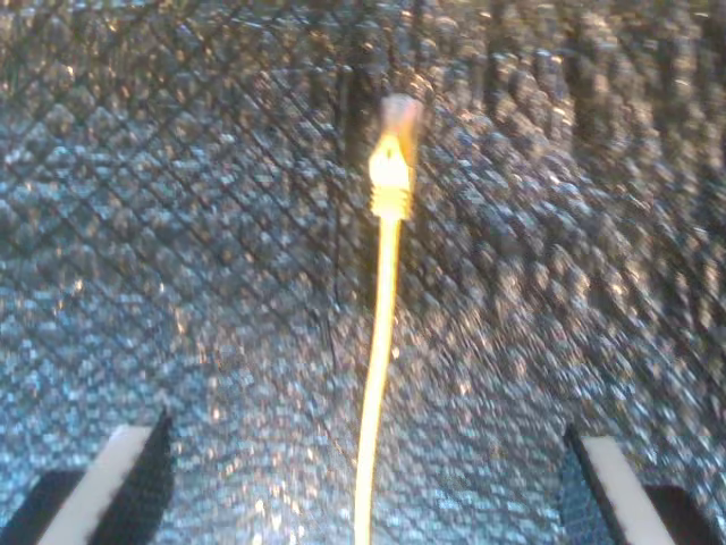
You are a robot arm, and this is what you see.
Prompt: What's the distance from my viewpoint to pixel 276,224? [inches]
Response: Depth: 9.0in.

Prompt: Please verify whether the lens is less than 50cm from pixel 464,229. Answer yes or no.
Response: Yes

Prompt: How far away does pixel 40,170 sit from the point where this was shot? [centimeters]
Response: Estimated at 21.8cm.

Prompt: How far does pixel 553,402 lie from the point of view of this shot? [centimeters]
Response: About 25.2cm.

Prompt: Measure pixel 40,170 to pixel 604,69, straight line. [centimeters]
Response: 18.2cm or so.

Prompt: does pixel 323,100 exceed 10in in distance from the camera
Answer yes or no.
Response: No

